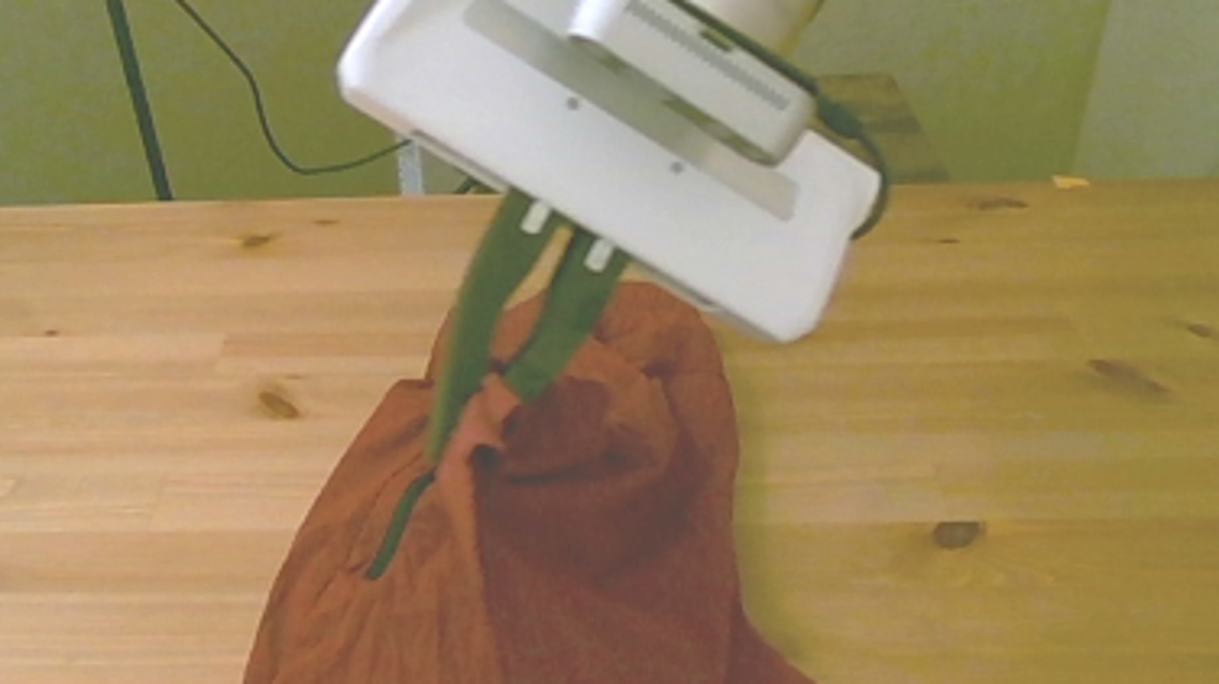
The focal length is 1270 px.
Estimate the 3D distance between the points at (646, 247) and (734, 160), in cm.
4.9
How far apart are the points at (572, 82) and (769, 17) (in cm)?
7.6
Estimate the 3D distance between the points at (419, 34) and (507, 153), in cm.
5.2
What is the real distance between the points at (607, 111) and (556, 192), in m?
0.037
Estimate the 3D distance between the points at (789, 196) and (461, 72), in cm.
13.3
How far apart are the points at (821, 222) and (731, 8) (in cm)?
9.1
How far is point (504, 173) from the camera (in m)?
0.458
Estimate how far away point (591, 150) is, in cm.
46.5
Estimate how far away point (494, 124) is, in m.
0.456
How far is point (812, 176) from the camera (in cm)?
48.6
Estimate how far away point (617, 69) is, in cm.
46.8
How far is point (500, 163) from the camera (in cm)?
45.7
